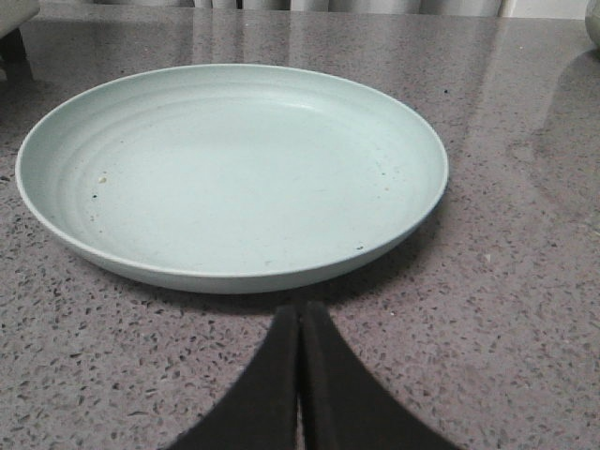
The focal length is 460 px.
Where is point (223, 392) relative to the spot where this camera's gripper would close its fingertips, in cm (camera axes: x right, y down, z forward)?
(-2.7, 2.5, 3.2)

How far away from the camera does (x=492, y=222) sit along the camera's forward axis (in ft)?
0.763

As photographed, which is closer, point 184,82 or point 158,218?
point 158,218

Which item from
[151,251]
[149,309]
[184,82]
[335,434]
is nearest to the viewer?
[335,434]

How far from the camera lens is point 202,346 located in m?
0.163

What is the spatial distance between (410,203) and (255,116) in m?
0.127

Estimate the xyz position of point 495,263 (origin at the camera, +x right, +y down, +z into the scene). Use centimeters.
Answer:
(8.6, 2.2, 20.7)

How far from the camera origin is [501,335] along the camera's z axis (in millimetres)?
175

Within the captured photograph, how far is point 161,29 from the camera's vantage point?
1.516 ft

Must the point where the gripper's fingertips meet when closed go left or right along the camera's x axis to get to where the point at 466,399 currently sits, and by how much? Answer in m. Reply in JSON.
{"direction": "right", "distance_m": 0.053}

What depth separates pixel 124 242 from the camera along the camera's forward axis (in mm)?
199

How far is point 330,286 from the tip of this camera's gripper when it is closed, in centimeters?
7.3

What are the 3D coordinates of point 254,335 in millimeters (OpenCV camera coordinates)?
(-18, 44, 168)

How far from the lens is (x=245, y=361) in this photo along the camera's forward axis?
0.159 metres

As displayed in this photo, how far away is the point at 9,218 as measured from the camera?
21.2 centimetres

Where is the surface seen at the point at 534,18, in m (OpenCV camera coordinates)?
(0.292, -0.248, 0.584)

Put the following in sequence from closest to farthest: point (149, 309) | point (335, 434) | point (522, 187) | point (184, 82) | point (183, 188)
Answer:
point (335, 434), point (149, 309), point (183, 188), point (522, 187), point (184, 82)

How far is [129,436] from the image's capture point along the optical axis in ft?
0.446

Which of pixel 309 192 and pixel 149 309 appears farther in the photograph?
pixel 309 192

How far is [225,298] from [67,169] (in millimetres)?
113

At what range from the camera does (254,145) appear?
27.3 cm

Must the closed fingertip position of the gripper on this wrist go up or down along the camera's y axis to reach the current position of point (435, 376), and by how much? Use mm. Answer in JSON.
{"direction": "down", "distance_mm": 24}

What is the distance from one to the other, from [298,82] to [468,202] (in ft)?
0.460

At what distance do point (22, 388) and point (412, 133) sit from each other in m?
0.213

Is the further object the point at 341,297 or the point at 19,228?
the point at 19,228

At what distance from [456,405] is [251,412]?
0.104 m

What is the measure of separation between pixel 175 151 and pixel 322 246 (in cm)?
11.1
